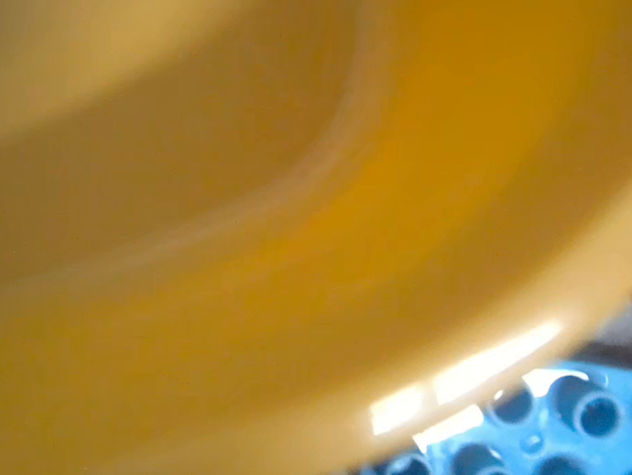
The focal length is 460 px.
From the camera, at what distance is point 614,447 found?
9.5 cm

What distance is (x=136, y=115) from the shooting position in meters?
0.09

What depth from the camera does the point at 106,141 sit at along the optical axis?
8.8cm

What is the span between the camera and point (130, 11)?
8.6cm

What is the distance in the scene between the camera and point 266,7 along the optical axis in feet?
0.30

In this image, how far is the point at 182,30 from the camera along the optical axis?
0.09 m

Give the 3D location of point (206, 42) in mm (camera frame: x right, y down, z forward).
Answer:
(-22, -36, 89)

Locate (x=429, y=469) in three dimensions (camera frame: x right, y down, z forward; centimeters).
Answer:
(2.1, 4.1, 9.1)

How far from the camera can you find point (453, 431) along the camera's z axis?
0.304 feet

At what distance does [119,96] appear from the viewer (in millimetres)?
87

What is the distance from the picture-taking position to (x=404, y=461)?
0.300ft

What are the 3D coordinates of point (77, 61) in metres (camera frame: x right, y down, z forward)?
(-0.047, -0.032, 0.085)
